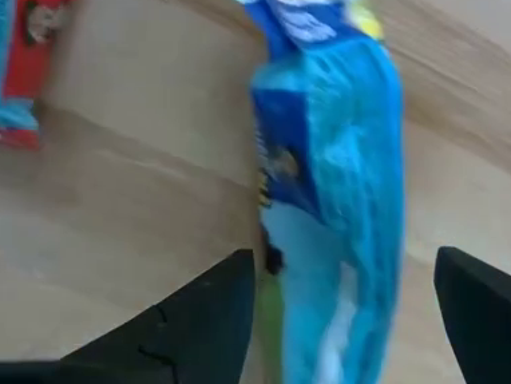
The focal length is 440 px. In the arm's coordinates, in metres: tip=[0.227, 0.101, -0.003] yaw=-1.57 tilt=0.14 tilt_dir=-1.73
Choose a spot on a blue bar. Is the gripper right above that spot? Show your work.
Blue bar: pixel (331, 213)
Spot straight below the gripper: (356, 271)
Offset right in the picture: about -0.009 m
Offset up in the picture: about 0.022 m
Picture right, in the arm's axes = (cos(yaw), sin(yaw)) = (cos(-1.57), sin(-1.57)) = (0.001, -1.000)
Picture up, in the arm's axes = (-sin(yaw), cos(yaw)) = (1.000, 0.001)
Move = offset right * picture right + offset up * picture up = -0.009 * (0.001, -1.000) + 0.022 * (1.000, 0.001) = (0.022, 0.009) m
Goal = tip + move = (0.227, 0.101) + (0.022, 0.009) = (0.249, 0.110) m
Length of the move = sqrt(0.022^2 + 0.009^2) = 0.024 m
Lined up (within 0.02 m)? 0.024 >= 0.02, so no
